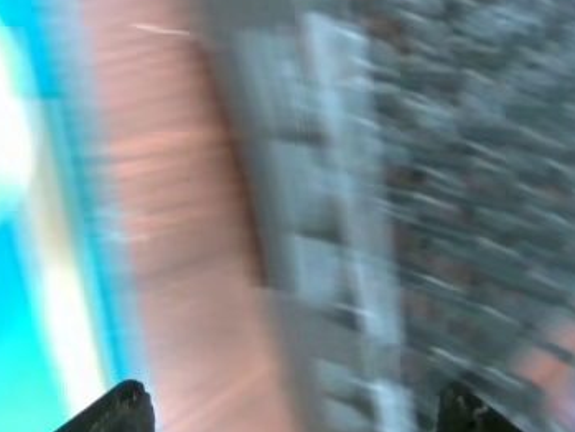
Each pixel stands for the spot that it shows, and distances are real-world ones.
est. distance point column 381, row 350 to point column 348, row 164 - 10.0cm
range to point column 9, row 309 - 26.0cm
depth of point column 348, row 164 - 24.3cm
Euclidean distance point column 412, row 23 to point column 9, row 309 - 29.8cm
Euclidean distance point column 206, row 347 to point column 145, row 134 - 13.6cm
